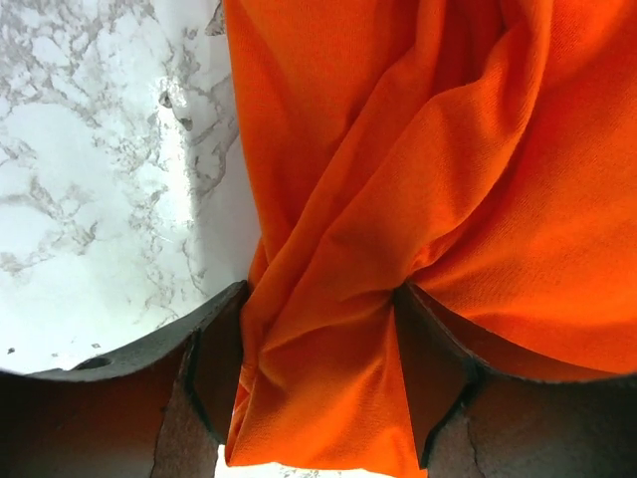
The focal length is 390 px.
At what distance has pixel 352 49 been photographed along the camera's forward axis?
114 mm

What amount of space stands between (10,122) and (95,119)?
2.4cm

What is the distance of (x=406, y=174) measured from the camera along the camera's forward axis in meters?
0.116

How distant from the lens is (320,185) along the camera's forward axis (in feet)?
0.406

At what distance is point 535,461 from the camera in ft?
0.188

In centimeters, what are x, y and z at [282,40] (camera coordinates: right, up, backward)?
(-1.2, 5.8, -11.2)

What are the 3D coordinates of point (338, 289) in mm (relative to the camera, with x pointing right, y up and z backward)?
(5, -16, -128)

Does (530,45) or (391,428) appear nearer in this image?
(530,45)

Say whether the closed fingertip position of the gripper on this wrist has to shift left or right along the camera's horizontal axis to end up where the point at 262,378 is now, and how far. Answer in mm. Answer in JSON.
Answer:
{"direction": "left", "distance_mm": 21}

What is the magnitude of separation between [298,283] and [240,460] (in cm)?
7.5

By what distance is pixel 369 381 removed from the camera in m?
0.144

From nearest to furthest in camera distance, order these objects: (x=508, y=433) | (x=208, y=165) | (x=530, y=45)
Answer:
(x=508, y=433) < (x=530, y=45) < (x=208, y=165)

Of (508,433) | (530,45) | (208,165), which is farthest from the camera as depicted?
(208,165)

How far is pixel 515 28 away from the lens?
0.107 metres

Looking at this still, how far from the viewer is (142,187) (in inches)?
5.14

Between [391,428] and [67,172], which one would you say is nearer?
[67,172]

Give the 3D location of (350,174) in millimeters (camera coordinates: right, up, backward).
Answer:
(8, 21, -124)

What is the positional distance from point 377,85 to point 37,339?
0.156 metres

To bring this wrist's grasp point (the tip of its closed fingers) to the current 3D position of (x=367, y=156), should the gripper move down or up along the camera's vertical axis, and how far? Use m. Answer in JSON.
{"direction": "up", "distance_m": 0.045}

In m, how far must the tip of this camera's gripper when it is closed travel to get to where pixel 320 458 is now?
0.069

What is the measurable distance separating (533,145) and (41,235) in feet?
0.541

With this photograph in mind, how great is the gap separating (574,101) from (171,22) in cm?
12.0

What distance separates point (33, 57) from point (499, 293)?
16.0 cm

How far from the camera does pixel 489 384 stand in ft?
0.218

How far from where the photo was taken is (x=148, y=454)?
0.228ft

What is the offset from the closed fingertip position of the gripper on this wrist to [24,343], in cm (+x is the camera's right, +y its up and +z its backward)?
(-11.4, -2.1, 0.0)

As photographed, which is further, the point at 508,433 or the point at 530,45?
the point at 530,45
